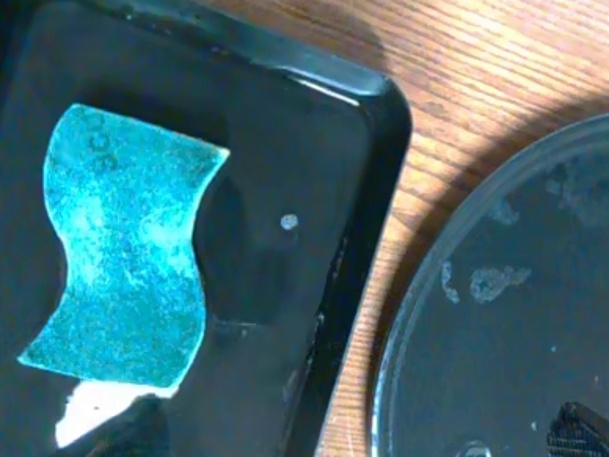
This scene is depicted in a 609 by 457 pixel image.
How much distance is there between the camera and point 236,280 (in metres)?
0.26

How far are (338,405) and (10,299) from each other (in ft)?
0.56

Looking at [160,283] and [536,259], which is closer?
[160,283]

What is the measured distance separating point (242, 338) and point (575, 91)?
244 mm

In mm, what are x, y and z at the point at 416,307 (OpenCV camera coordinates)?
(63, 44, 278)

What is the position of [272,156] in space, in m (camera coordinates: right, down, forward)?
(-0.016, -0.036, 0.264)

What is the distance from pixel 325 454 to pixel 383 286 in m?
0.10

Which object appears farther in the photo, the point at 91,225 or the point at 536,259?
the point at 536,259

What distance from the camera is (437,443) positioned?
28.6 cm

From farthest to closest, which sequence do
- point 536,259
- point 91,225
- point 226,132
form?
point 536,259
point 226,132
point 91,225

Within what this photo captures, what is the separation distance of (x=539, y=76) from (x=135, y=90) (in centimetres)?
22.4

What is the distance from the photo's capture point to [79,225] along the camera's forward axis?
0.23 meters

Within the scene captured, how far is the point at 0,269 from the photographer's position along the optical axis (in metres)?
0.25

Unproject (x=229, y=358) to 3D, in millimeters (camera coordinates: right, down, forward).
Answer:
(-38, 67, 265)

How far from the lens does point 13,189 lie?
9.70 inches

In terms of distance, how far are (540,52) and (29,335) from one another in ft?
1.02

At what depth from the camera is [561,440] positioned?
3.39 inches

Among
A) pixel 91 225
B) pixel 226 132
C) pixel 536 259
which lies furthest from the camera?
pixel 536 259

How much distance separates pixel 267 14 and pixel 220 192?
0.09 m

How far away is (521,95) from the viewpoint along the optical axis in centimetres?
29.2

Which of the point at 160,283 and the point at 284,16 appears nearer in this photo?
the point at 160,283

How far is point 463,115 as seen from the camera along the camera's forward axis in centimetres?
28.6

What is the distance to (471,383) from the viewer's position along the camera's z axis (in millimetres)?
289
